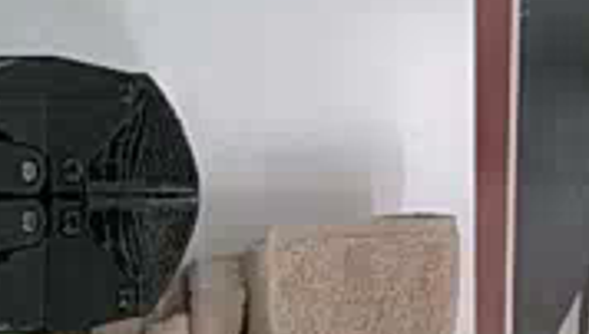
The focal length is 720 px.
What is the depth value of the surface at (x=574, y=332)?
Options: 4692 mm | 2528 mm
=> 4692 mm
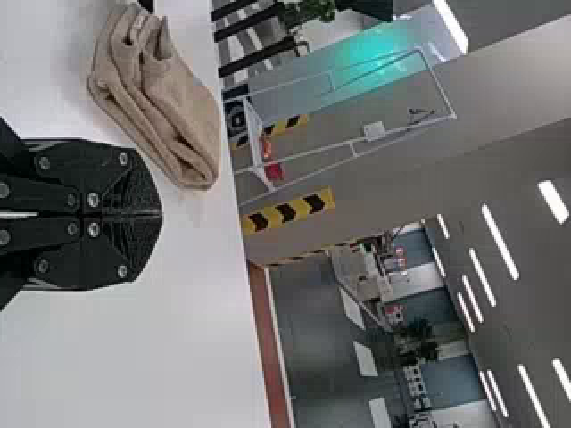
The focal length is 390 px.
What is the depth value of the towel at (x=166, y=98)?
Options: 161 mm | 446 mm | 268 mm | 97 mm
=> 446 mm
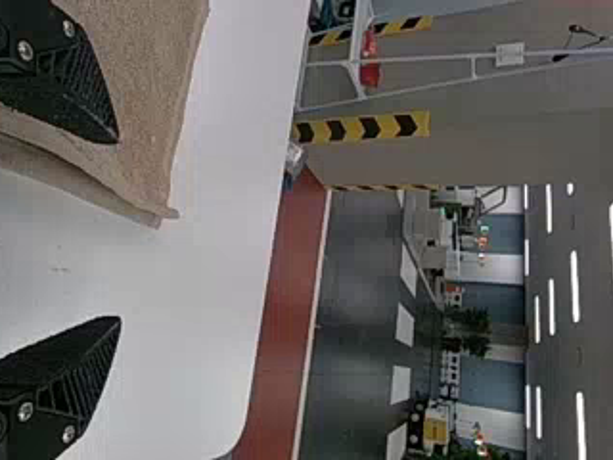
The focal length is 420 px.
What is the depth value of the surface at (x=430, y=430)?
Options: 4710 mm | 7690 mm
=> 7690 mm
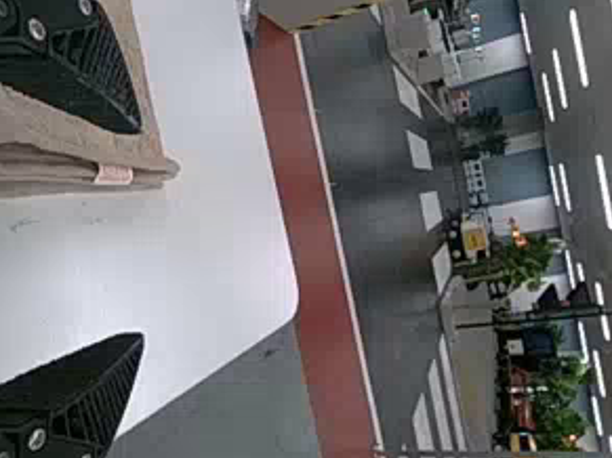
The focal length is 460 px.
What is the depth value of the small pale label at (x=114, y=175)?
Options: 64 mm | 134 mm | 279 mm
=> 279 mm
